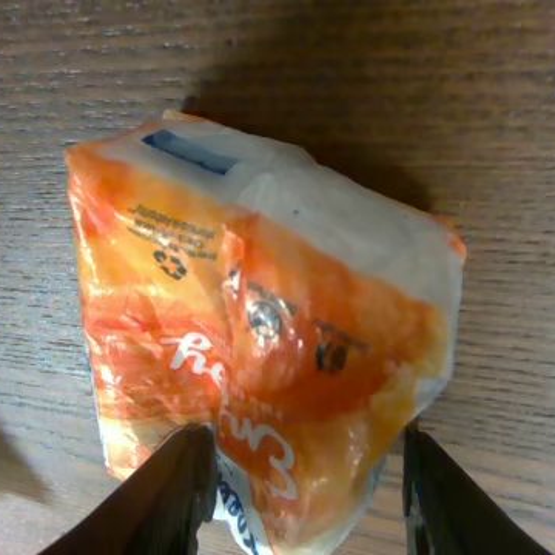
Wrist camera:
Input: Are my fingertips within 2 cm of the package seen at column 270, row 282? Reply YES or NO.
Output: NO
